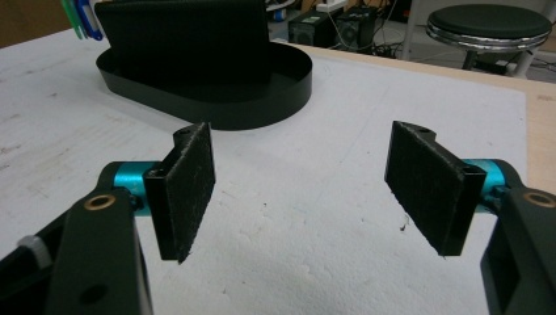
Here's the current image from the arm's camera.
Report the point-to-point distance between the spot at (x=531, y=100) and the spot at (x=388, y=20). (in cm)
247.4 centimeters
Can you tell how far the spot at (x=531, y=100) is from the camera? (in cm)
30.8 centimeters
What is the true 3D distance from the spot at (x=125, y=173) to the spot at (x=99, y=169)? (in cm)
19.0 centimeters
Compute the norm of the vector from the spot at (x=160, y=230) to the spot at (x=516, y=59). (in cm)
218.7 centimeters
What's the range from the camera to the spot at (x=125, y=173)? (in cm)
8.4 centimeters
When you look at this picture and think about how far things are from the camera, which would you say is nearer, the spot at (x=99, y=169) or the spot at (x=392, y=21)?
the spot at (x=99, y=169)
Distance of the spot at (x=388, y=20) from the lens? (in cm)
241.8 centimeters
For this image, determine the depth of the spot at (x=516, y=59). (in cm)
164.0 centimeters
